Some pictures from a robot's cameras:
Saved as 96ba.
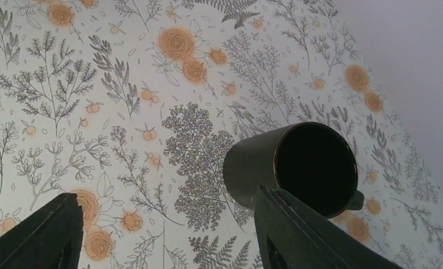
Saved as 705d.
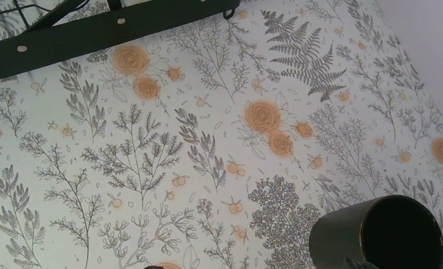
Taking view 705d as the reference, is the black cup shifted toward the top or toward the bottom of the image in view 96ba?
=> toward the top
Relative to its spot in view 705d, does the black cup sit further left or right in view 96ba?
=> left
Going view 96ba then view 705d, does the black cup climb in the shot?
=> no
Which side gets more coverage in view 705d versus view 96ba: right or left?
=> left
